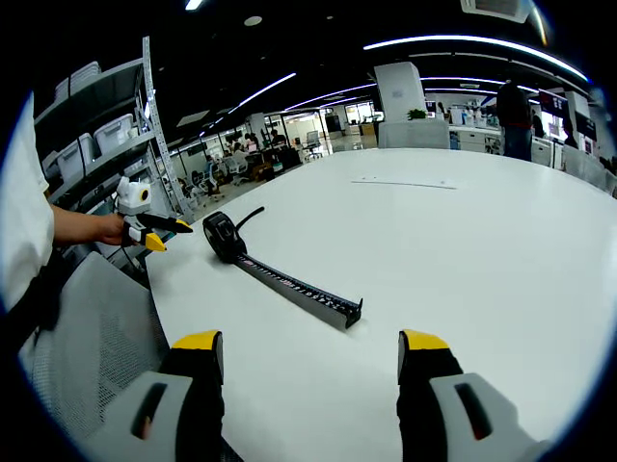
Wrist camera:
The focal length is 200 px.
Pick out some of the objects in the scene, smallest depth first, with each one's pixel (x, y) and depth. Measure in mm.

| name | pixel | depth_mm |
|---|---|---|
| black tape measure | [220, 231] | 323 |
| green potted plant | [415, 114] | 2664 |
| gray mesh chair | [236, 165] | 4970 |
| gray mesh chair | [312, 138] | 5331 |

